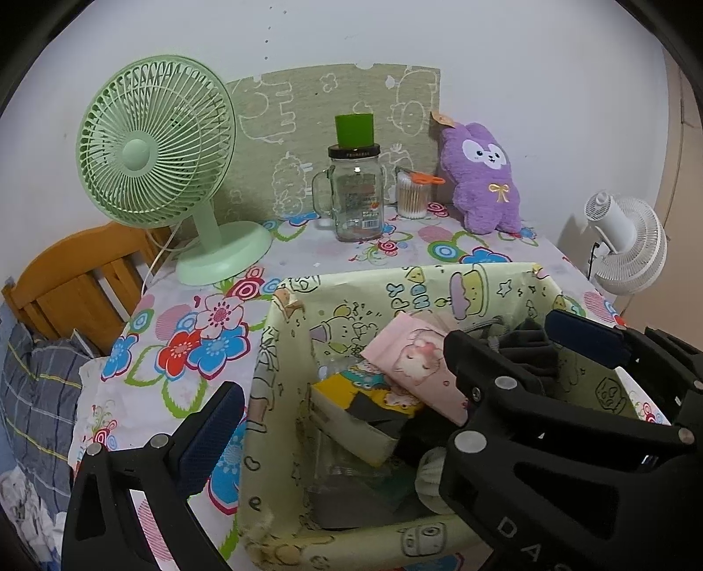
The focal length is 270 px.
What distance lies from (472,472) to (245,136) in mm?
521

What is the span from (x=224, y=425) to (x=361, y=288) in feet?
0.380

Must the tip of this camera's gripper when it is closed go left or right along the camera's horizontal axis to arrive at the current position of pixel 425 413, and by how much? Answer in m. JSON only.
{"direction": "right", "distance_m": 0.038}

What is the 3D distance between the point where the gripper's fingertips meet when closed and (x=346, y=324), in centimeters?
6.4

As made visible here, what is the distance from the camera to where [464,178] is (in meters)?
0.386

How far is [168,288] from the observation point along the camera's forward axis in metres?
0.351

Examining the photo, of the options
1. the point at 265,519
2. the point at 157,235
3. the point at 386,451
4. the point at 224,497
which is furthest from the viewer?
the point at 157,235

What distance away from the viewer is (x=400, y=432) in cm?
11.6

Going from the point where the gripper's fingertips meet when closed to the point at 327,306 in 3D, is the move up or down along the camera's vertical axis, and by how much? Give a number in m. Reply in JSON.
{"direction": "up", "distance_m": 0.035}

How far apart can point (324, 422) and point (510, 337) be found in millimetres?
127

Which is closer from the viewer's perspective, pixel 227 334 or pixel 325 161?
pixel 227 334

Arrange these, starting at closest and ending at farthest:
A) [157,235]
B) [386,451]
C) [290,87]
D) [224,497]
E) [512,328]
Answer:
1. [386,451]
2. [224,497]
3. [512,328]
4. [290,87]
5. [157,235]

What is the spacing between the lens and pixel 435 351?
145mm

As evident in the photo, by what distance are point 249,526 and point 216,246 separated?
40.0 centimetres

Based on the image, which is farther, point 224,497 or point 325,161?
point 325,161

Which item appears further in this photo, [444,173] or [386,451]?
[444,173]

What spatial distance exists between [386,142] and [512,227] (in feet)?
0.897

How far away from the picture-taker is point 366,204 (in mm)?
361

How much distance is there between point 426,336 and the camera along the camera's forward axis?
0.504ft

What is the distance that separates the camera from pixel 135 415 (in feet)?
0.639

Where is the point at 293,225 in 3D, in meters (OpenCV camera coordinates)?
(-0.110, -0.146, 0.461)

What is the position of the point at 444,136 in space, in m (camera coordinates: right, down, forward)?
(0.162, -0.309, 0.398)

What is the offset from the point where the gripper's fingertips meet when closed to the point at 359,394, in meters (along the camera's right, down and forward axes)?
(0.003, 0.010, 0.002)

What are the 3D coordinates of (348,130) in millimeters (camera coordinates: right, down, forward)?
(-8, -231, 299)

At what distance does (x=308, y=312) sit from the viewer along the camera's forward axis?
0.600 ft

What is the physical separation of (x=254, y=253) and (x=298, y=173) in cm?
18.2

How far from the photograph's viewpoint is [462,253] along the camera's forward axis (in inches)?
14.29
